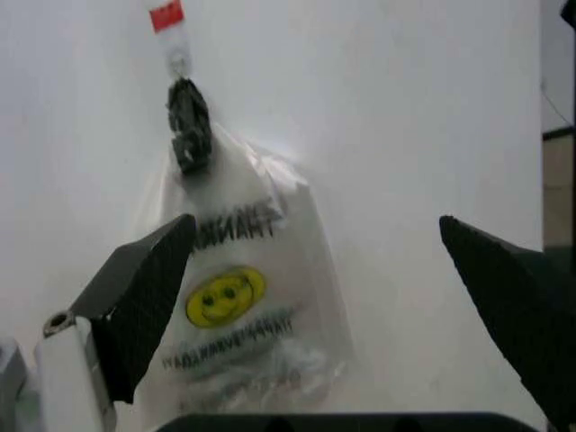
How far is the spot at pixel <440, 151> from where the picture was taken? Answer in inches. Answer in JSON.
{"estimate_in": 16.9}
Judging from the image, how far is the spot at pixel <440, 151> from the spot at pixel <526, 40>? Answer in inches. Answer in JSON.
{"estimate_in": 5.9}
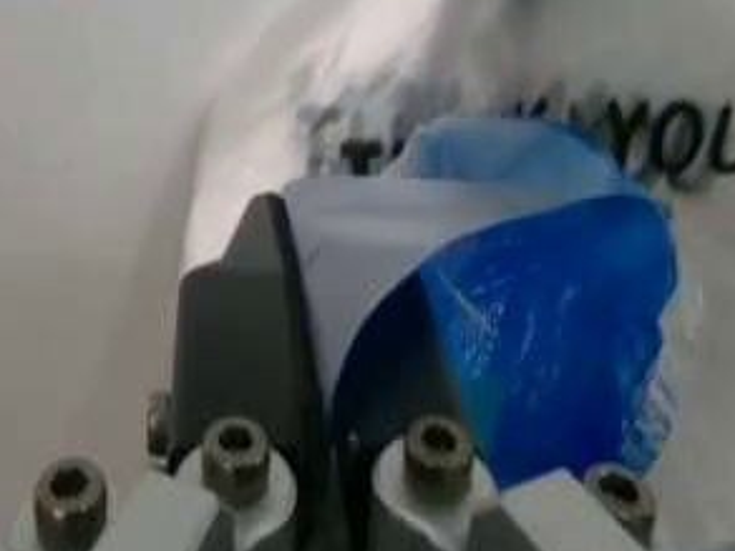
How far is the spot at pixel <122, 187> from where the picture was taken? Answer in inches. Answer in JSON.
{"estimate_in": 14.7}
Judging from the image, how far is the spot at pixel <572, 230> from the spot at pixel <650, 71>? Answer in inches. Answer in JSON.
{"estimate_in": 12.1}
